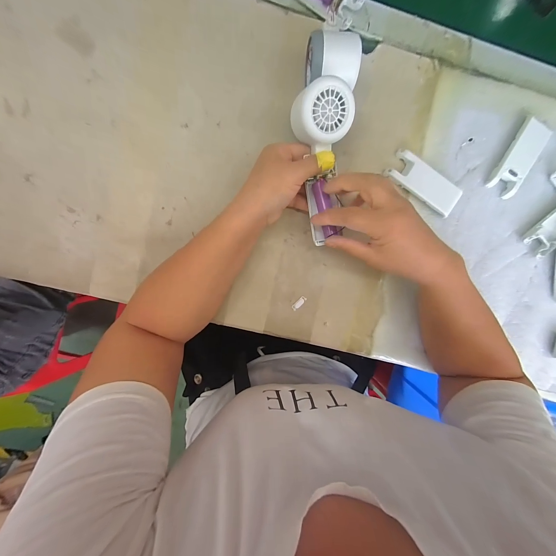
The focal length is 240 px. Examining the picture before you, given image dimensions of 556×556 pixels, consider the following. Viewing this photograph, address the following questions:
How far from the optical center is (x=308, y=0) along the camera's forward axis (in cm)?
29.1

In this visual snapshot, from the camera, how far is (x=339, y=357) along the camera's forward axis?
0.473 meters

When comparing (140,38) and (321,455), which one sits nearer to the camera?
(321,455)

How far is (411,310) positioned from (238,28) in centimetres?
42.2

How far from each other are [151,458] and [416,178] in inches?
15.71

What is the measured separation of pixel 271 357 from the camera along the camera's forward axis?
0.436 metres

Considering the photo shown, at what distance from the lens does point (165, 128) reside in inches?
11.80

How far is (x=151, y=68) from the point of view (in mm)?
290

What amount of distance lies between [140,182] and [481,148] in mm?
449

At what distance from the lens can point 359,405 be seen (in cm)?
25.5

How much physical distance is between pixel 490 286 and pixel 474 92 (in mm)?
260

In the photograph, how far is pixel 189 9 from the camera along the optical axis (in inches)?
11.27

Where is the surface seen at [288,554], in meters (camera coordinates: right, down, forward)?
(0.006, 0.161, 0.140)

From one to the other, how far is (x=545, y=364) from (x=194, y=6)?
67.2 centimetres

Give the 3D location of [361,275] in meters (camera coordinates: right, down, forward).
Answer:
(0.116, -0.003, 0.333)

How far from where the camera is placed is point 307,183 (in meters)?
0.284

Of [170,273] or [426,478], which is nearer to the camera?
[426,478]

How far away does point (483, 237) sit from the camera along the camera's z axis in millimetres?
338

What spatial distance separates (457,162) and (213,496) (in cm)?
45.1

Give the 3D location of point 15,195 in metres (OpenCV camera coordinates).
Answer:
(-0.318, -0.100, 0.292)

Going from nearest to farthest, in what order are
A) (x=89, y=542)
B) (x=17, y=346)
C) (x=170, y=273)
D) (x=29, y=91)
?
(x=89, y=542)
(x=170, y=273)
(x=29, y=91)
(x=17, y=346)

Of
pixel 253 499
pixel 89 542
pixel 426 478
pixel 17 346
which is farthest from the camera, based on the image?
pixel 17 346

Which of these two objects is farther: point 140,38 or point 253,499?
point 140,38
